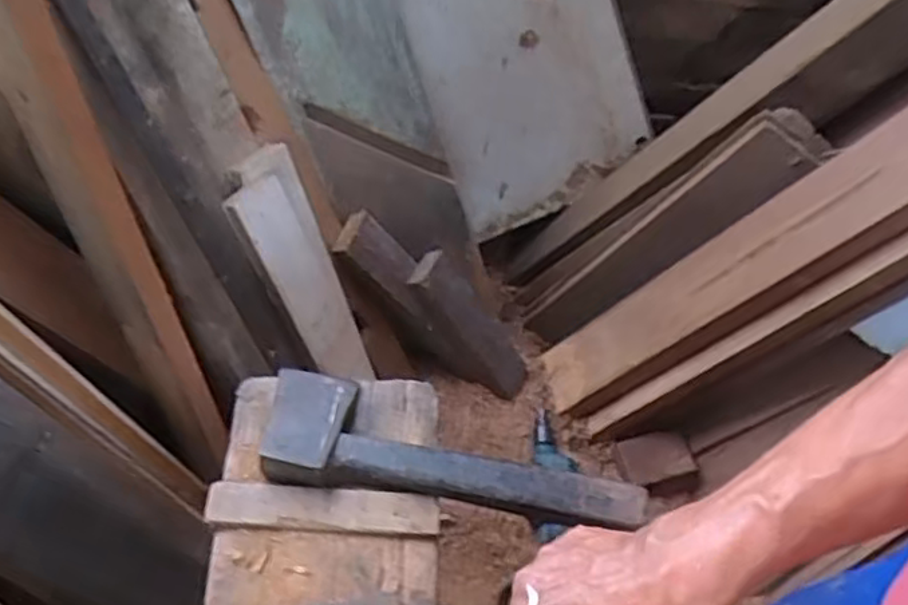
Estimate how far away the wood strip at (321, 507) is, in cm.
68.4
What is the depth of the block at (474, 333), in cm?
131.0
